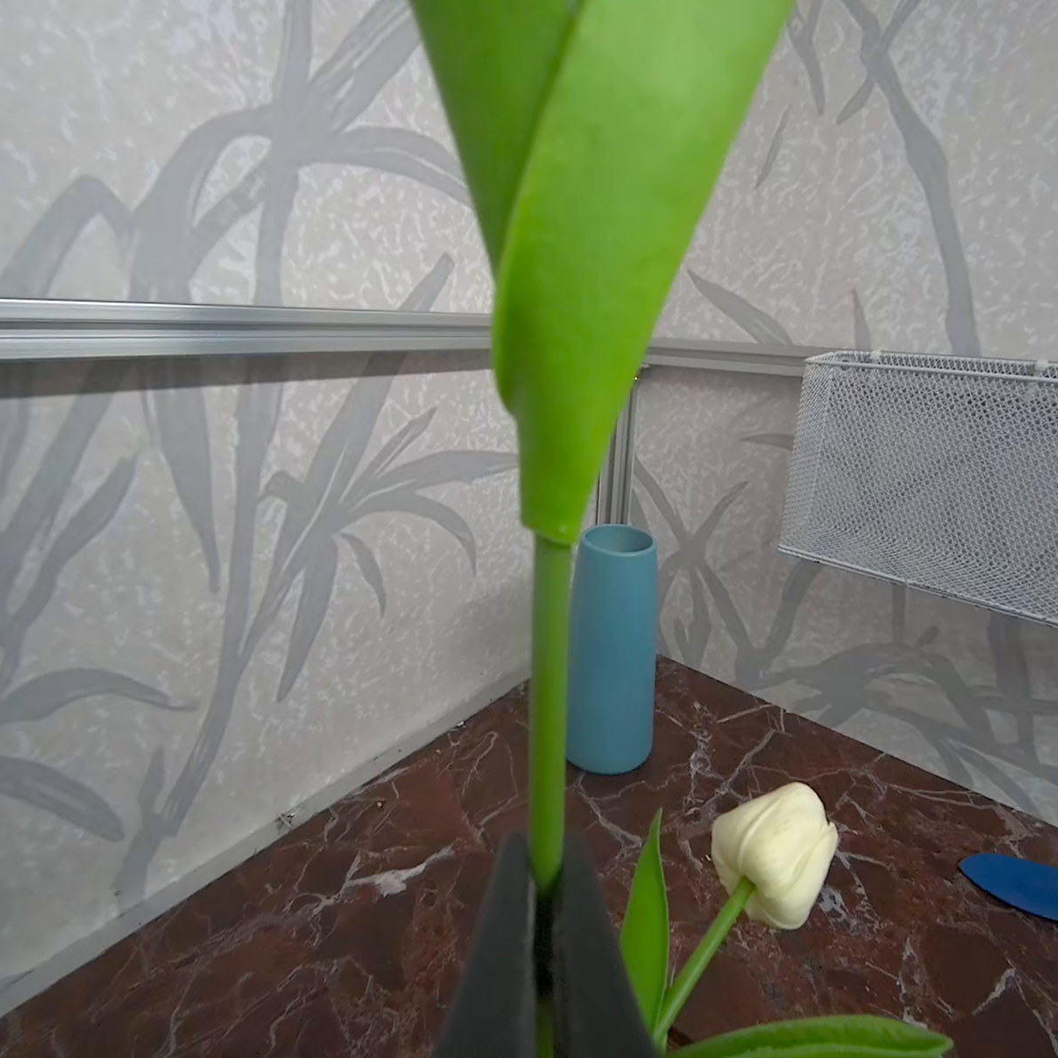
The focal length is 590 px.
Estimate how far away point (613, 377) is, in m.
0.065
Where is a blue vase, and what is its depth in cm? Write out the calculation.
Pixel: (614, 592)
Endpoints: (607, 773), (618, 524)
Apparent size = √((618 − 607)² + (773 − 524)²) = 249 px
Real size ≈ 22.4 cm
Depth = focal length × real size ÷ apparent size = 590 × 22.4 ÷ 249 = 53.1 cm
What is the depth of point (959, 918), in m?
0.452
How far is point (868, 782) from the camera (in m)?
0.584
